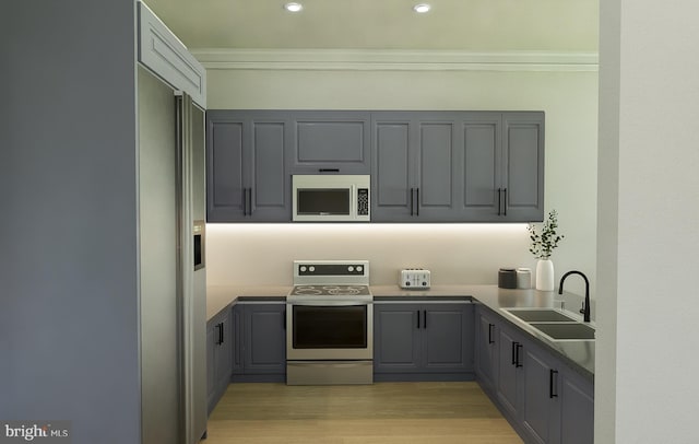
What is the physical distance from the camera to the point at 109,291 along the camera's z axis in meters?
1.82

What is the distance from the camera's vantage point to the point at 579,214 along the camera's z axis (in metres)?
4.57

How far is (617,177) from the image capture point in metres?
1.14

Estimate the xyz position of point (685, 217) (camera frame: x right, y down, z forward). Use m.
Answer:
(0.78, -0.01, 1.14)

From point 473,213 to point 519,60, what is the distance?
148 cm

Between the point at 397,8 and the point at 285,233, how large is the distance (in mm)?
2156

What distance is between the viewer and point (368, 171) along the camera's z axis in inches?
163

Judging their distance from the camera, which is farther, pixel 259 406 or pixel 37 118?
pixel 259 406

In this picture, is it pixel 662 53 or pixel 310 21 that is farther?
pixel 310 21

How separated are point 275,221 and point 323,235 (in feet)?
1.90

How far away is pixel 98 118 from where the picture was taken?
5.94 ft

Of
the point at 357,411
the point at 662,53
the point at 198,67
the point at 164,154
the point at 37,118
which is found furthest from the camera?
the point at 357,411

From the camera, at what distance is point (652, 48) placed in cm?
112

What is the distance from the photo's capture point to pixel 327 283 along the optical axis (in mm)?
4414

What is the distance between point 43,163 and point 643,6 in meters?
1.93

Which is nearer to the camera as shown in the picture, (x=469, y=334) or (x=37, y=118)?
(x=37, y=118)

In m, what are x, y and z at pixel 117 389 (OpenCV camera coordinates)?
(-0.86, 0.62, 1.84)

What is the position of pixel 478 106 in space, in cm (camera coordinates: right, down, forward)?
(118, -105, 450)

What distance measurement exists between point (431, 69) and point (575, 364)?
3038 mm

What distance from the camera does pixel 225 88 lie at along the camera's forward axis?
14.5 ft

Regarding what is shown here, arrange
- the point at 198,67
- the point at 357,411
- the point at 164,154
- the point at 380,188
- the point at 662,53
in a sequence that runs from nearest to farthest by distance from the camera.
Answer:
the point at 662,53, the point at 164,154, the point at 198,67, the point at 357,411, the point at 380,188

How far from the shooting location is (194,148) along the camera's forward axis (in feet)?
8.44

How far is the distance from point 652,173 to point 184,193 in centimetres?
190
